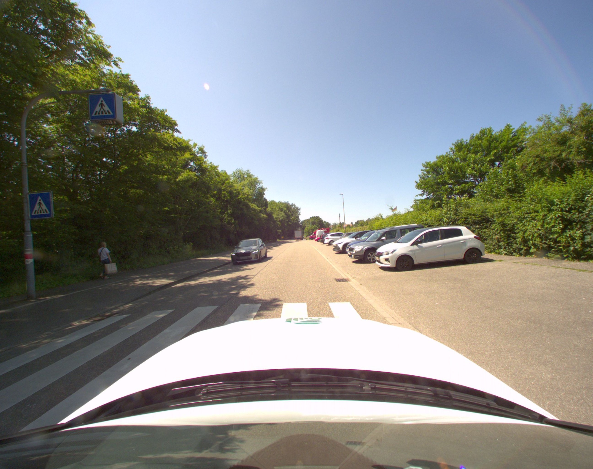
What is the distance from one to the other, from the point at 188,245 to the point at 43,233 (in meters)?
9.32

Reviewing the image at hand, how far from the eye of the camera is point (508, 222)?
8.74 m

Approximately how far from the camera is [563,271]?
5.68 metres

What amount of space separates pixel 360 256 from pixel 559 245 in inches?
260

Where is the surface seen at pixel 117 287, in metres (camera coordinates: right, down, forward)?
(-6.47, 1.89, 7.82)

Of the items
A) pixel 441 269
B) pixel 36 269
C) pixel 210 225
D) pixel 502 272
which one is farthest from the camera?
pixel 210 225

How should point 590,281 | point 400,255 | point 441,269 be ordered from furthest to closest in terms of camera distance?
point 400,255 > point 441,269 > point 590,281

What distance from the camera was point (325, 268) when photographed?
10163 millimetres

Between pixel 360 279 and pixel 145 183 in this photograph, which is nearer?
pixel 360 279

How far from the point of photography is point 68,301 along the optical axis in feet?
20.8

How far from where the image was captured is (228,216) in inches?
1298

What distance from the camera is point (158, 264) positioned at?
14371 millimetres

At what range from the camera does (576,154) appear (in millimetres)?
9136

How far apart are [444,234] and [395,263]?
3.01 m

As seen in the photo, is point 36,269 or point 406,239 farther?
point 36,269

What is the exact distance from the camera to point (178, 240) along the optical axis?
68.5 ft

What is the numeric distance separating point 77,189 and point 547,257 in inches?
813

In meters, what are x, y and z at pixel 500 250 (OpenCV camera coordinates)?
(8.23, 0.69, 9.12)

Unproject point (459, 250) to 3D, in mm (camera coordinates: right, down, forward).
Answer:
(5809, 625, 8113)

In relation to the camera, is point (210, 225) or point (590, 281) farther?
point (210, 225)

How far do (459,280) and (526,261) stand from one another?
3358mm

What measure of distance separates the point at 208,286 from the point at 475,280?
7.94 meters

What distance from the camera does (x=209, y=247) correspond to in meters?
26.0
